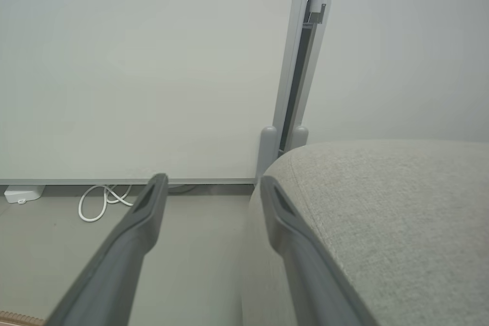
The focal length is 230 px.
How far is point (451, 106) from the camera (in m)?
0.56
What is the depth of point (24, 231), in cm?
59.5
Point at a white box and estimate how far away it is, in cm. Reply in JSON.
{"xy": [24, 193], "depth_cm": 67.8}
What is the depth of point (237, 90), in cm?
53.6
